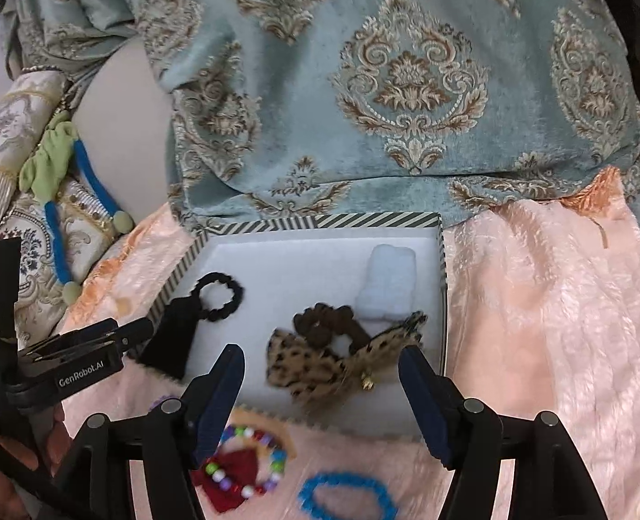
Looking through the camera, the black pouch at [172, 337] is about 27.3 cm away.
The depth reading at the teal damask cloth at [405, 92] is 31.5 cm.
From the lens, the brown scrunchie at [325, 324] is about 24.3 cm away.
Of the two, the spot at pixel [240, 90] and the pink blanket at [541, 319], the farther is the spot at pixel [240, 90].
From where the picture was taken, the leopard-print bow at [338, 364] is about 20.5 cm away.
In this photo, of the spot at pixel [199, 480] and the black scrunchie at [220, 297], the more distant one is the black scrunchie at [220, 297].
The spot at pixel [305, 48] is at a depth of 32.6 cm.
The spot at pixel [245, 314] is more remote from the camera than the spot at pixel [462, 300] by 6.8 cm.
